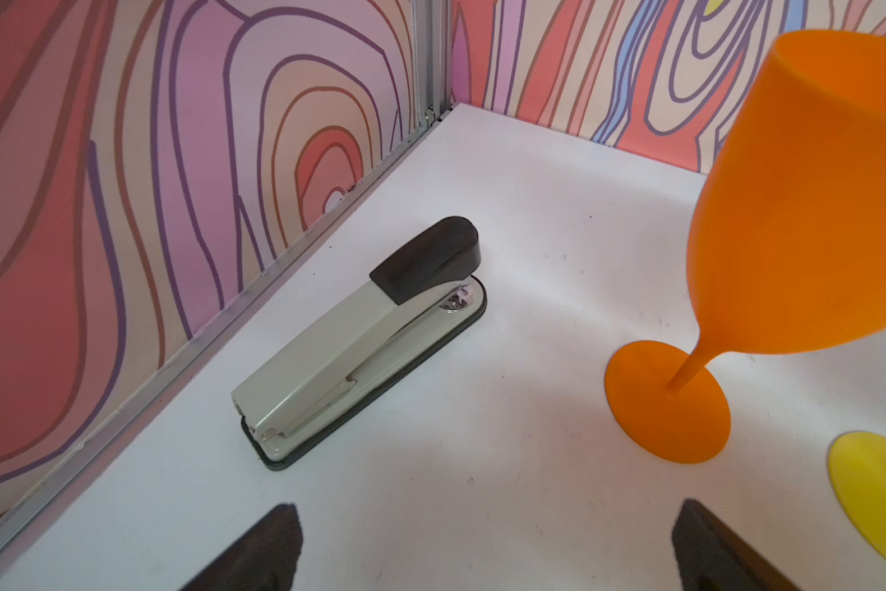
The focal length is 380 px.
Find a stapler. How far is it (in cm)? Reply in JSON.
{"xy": [419, 301], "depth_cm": 20.1}
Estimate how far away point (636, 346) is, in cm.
25.0
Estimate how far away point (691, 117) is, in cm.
39.8
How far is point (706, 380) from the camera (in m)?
0.237
